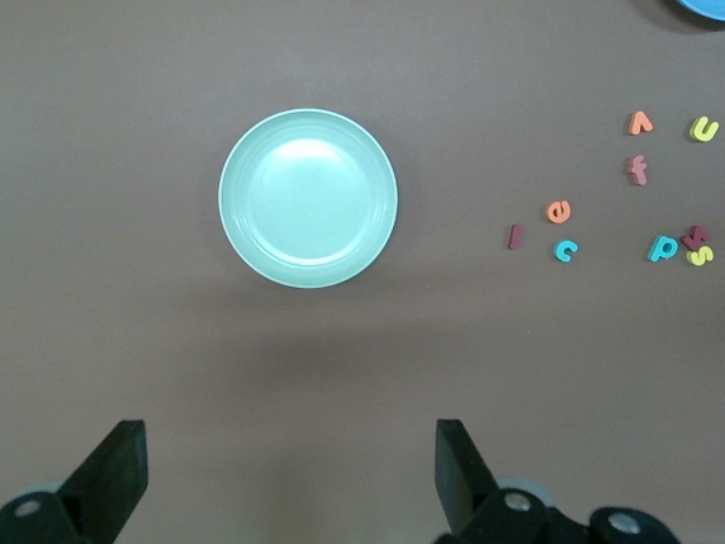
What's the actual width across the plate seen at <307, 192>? Roughly 19.5 centimeters.
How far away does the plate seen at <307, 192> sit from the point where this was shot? Roughly 55.6 centimeters.
